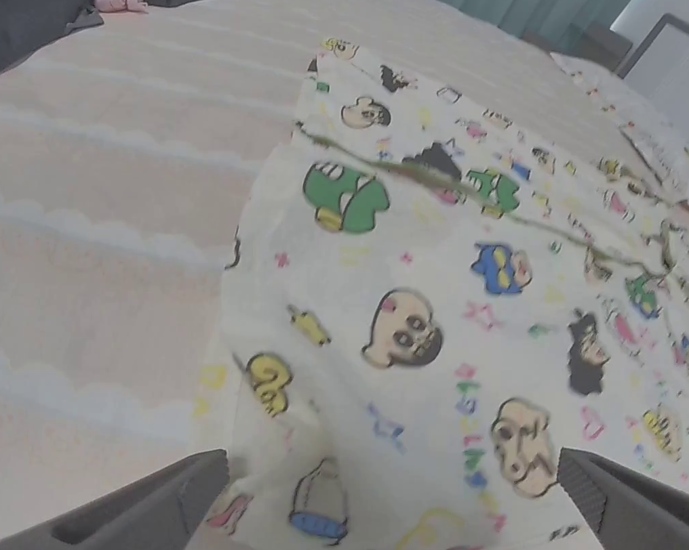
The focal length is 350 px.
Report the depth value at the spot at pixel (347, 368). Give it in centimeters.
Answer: 14.7
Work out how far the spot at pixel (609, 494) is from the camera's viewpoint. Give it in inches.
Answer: 2.2
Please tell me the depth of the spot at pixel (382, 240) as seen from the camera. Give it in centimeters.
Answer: 19.4
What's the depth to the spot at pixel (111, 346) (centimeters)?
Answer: 12.6
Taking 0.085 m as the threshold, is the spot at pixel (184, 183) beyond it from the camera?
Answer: yes
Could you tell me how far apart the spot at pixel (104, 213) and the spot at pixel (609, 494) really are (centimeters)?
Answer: 22.4
